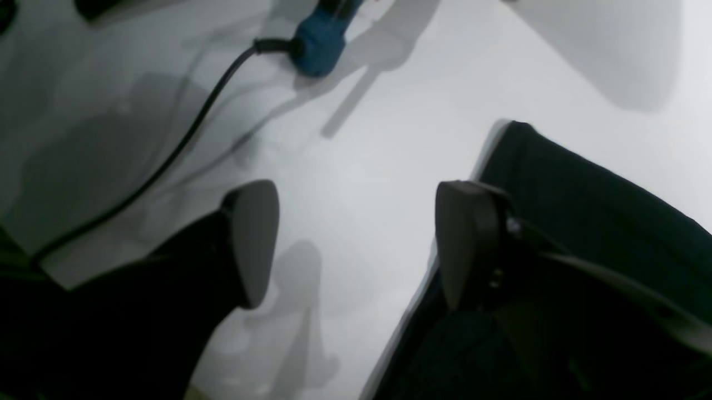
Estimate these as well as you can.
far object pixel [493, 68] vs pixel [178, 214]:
pixel [493, 68]
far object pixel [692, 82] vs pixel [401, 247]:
pixel [692, 82]
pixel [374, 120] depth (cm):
26.9
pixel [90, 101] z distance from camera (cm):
26.1
